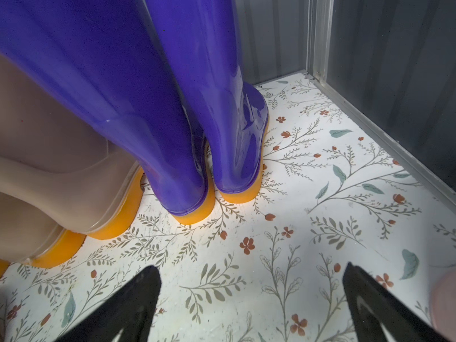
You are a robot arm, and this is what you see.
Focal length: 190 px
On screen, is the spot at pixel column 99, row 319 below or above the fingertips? The spot at pixel column 99, row 319 appears below the fingertips in the 2D image.
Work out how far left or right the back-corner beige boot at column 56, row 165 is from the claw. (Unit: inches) 7.5 inches left, approximately.
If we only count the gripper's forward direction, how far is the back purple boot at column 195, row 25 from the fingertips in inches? Estimated 2.1 inches.
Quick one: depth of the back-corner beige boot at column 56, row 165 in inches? Close to 7.2 inches.
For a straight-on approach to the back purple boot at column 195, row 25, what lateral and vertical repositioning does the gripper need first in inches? 1.2 inches left and 4.1 inches up in the gripper's frame.
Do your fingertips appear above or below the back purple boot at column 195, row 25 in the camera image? In the camera image, the fingertips are below the back purple boot at column 195, row 25.
